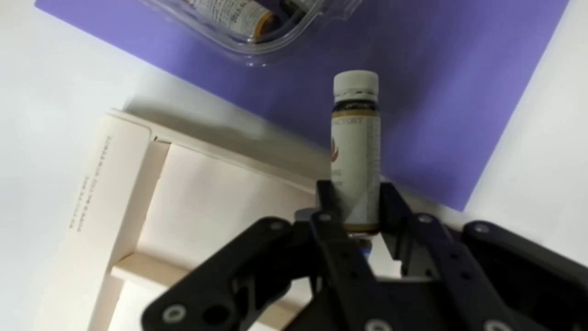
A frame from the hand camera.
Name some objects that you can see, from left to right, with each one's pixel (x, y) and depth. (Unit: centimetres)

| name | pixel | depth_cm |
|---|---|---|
| white cardboard box | [153, 202] | 22.9 |
| clear plastic container | [294, 28] | 21.2 |
| purple paper sheet | [453, 74] | 21.7 |

